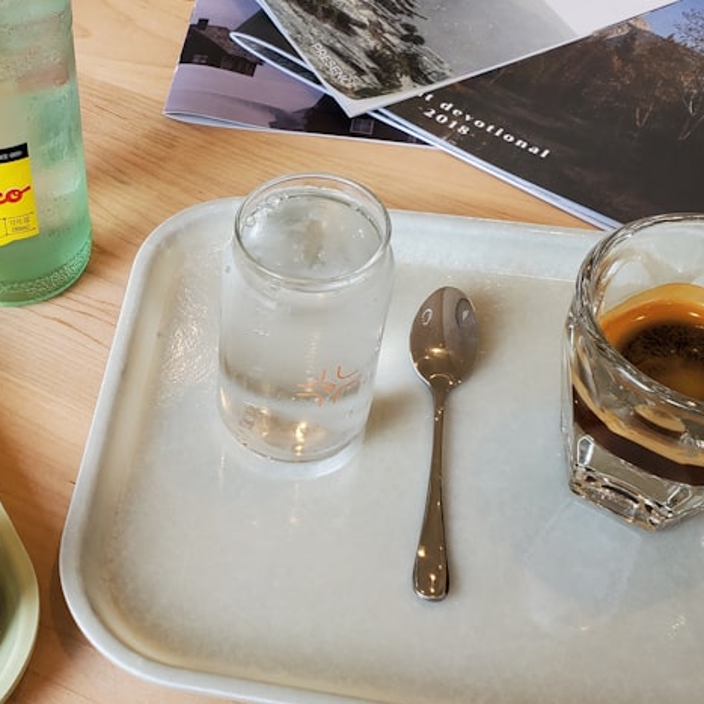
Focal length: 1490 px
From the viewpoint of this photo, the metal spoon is fifty-three centimetres away.
